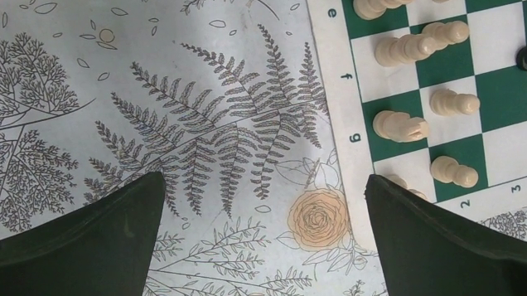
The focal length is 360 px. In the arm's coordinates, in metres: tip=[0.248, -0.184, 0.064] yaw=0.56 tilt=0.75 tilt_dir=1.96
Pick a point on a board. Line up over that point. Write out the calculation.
Board: pixel (345, 104)
Where the gripper would land: (252, 155)
Offset right in the image ≈ 0.054 m
Offset up in the image ≈ 0.030 m
Image right, in the arm's axes = (cos(yaw), sin(yaw)) = (cos(0.56), sin(0.56)) = (0.847, 0.531)
Image up, in the arm's axes = (-sin(yaw), cos(yaw)) = (-0.531, 0.847)
Move = offset right × image right + offset up × image up = 0.054 × (0.847, 0.531) + 0.030 × (-0.531, 0.847) = (0.030, 0.054) m
New position = tip + move = (0.248, -0.184) + (0.030, 0.054) = (0.278, -0.130) m
Length of the move = √(0.030² + 0.054²) = 0.062 m
Lined up to begin with (within 0.02 m)? 0.062 ≥ 0.02, so no
